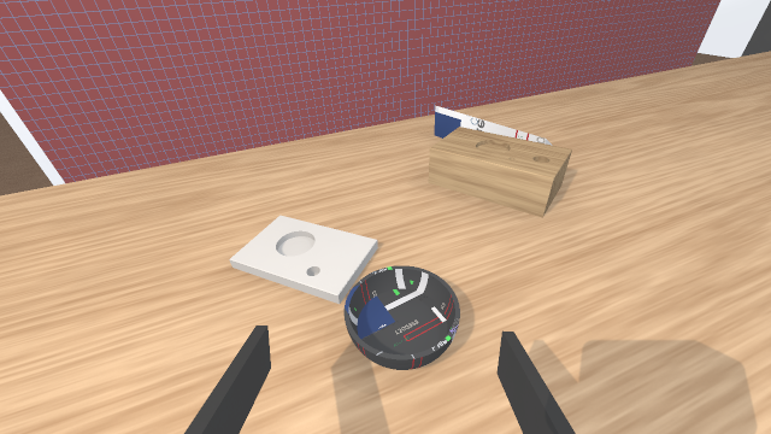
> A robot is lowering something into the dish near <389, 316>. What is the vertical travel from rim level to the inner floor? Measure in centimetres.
about 1.5cm
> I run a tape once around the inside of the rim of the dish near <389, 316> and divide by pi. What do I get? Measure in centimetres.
about 6.0cm
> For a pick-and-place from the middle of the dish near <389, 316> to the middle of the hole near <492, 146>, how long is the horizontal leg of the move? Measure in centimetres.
about 18.9cm
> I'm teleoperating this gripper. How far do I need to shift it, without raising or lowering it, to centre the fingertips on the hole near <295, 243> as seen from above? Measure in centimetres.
about 13.4cm
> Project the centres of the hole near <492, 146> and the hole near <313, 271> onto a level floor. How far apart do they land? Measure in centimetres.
about 19.5cm
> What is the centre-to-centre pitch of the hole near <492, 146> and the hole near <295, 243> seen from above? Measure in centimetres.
about 19.3cm
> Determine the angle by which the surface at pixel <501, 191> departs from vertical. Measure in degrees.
about 0°
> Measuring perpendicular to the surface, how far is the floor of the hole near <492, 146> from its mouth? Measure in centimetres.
about 0.4cm
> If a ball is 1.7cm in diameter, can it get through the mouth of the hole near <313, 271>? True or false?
false
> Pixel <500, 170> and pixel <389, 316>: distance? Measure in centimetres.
about 15.9cm
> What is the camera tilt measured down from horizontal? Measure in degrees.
about 36°
